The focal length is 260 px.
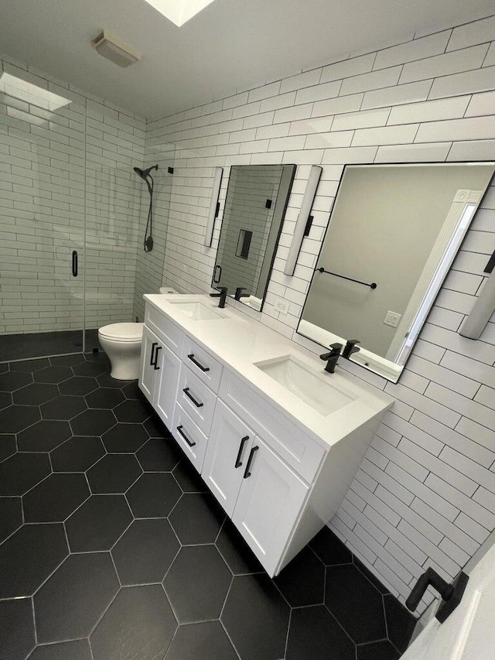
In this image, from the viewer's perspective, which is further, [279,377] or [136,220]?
[136,220]

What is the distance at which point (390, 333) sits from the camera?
1229 mm

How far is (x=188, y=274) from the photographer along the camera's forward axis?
2480 mm

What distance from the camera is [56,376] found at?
7.47 ft

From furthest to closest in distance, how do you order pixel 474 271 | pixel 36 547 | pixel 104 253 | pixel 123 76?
pixel 104 253
pixel 123 76
pixel 36 547
pixel 474 271

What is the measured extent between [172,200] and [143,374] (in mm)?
1755

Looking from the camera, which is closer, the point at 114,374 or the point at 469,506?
the point at 469,506

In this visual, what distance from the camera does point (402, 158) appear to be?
1137 millimetres

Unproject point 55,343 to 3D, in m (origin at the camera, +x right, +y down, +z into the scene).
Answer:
(-1.99, 0.14, 2.72)

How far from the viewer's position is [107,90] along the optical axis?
7.60ft

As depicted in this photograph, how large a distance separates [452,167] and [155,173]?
2706 millimetres

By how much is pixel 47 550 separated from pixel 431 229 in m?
2.15

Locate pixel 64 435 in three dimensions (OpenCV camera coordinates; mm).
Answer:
(-1207, 694, 1731)

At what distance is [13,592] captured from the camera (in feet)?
3.37

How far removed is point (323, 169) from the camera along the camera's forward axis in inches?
55.0

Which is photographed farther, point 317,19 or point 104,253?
point 104,253

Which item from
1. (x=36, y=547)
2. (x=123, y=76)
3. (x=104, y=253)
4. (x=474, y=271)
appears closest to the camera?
(x=474, y=271)

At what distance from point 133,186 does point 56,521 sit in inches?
118

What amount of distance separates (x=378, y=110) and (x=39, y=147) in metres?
2.75

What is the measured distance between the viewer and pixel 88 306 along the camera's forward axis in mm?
2986

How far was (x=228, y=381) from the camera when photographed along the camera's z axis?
126 centimetres

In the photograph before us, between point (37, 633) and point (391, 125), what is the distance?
2.44 m

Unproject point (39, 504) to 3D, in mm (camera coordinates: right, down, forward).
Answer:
(-1049, 879, 1325)
